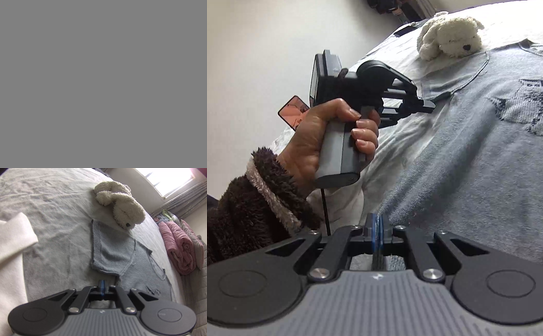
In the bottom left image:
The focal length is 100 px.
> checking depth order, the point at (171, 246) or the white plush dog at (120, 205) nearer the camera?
the white plush dog at (120, 205)
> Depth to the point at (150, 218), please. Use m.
1.032 metres
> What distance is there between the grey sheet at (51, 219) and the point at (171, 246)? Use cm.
98.7 centimetres
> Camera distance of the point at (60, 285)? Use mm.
130 millimetres
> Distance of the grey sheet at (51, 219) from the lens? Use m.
0.167 metres
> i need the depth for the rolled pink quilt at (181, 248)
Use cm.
73.6 centimetres
